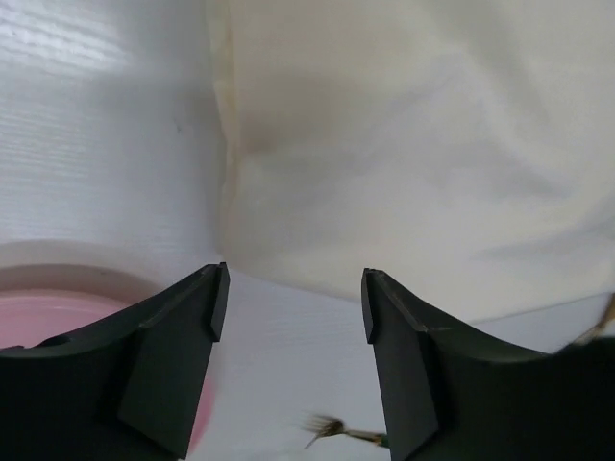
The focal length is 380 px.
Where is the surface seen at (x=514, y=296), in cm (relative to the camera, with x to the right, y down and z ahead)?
(20.5, 6.2, 37.0)

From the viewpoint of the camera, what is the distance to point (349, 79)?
0.213 metres

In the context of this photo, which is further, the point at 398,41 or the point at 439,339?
the point at 398,41

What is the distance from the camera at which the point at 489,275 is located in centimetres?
33.8

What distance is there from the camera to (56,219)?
0.639 ft

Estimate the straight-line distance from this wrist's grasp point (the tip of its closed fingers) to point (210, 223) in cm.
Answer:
9.4

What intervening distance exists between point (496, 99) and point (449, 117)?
3.8 centimetres

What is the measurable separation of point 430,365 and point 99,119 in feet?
0.602

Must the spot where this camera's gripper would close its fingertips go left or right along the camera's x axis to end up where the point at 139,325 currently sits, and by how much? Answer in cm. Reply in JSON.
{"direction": "left", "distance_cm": 3.3}

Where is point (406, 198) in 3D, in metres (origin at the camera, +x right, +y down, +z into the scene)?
(0.070, -0.025, 0.265)

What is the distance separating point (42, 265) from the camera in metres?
0.203

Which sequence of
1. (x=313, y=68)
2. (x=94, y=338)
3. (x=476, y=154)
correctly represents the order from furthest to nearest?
(x=476, y=154) > (x=313, y=68) > (x=94, y=338)

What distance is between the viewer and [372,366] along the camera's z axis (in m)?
0.340

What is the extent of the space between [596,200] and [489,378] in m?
0.385

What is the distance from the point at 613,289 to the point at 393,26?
1.329 ft

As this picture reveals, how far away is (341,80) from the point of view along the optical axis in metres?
0.212

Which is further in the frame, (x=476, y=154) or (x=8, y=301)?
(x=476, y=154)

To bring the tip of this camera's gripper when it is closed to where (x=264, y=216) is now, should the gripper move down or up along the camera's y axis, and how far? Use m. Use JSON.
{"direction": "up", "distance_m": 0.027}

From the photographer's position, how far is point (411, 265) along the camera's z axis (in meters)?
0.298

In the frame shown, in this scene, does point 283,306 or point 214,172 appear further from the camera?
point 283,306

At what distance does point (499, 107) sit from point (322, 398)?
277 mm

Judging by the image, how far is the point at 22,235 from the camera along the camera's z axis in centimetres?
19.3

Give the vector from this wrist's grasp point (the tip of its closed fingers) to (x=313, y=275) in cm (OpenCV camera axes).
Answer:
(1.0, 1.3, 11.9)

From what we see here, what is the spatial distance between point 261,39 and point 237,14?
16 millimetres

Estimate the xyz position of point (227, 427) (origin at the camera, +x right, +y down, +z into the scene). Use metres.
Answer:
(-0.068, 0.164, 0.316)

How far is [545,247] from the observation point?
0.348m

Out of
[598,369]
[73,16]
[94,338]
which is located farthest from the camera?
[73,16]
